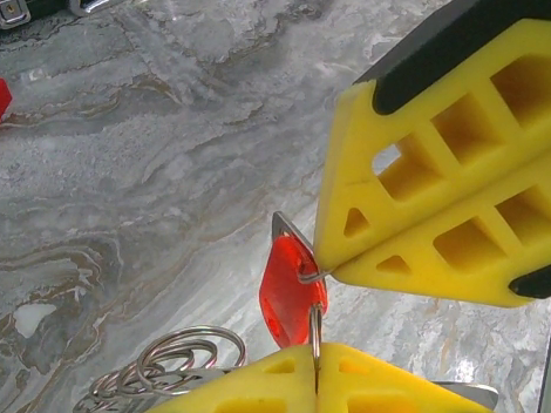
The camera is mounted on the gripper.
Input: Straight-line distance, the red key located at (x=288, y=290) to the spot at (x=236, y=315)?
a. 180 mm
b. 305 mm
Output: a
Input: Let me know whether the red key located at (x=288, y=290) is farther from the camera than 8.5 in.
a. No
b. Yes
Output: a
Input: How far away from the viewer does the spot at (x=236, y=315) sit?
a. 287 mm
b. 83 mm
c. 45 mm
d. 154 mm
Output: a
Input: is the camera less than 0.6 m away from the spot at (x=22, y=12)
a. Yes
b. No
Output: a
